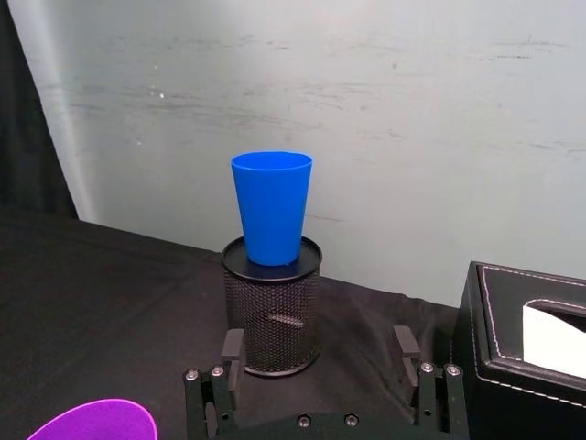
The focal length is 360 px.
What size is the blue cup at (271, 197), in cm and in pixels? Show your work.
Physical size ≈ 9.4 cm
Endpoints: (271, 151), (271, 265)
Size in the image = 265 - 151 = 114 px
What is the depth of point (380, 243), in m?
0.730
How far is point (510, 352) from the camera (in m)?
0.198
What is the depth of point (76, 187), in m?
0.991
